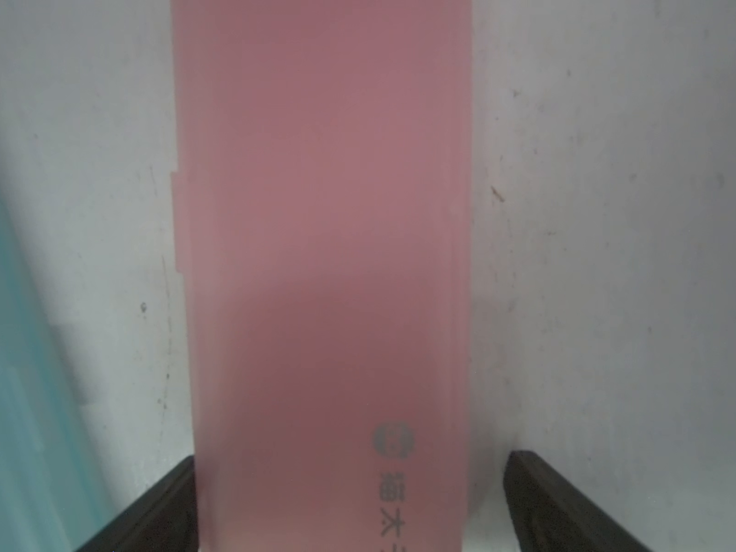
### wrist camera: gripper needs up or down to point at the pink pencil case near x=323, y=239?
Up

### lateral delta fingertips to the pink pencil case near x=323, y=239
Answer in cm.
Left by 0.6 cm

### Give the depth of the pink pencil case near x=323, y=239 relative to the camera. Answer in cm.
9.1 cm

